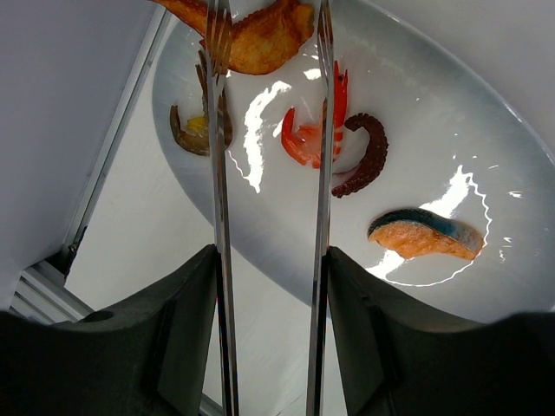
Input: Suppose the white oval plate located at column 466, row 162 gets flicked horizontally so it leaves the picture as soon as possible. Does it go right or left? Format: JSON
Output: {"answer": "right"}
Input: Pulling the white oval plate located at column 466, row 162 toward the side edge of the photo it's farthest from: left or right? Format: JSON
Output: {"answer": "left"}
